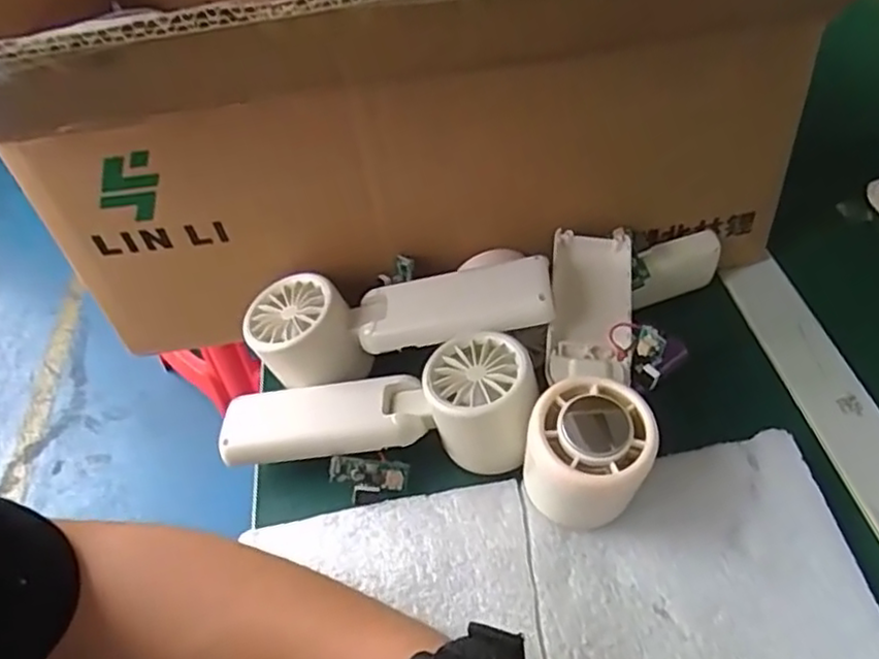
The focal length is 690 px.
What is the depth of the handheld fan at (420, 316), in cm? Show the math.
Edges: (242, 336), (552, 302)
Actual size ≈ 16.9 cm
Size in pixels = √((552 - 242)² + (336 - 302)²) = 312 px
Distance = focal length · actual size / size in pixels = 690 · 16.9 / 312 = 37.4 cm
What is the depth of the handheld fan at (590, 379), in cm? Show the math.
Edges: (616, 230), (582, 530)
Actual size ≈ 15.4 cm
Size in pixels = √((616 - 582)² + (530 - 230)²) = 302 px
Distance = focal length · actual size / size in pixels = 690 · 15.4 / 302 = 35.2 cm
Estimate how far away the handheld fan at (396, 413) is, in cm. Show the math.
Edges: (232, 401), (531, 413)
Actual size ≈ 15.4 cm
Size in pixels = √((531 - 232)² + (413 - 401)²) = 299 px
Distance = focal length · actual size / size in pixels = 690 · 15.4 / 299 = 35.5 cm
